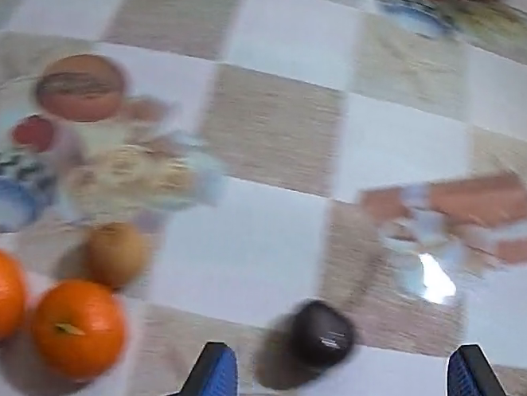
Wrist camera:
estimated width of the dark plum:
1.0 inches.
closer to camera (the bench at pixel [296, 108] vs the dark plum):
The dark plum.
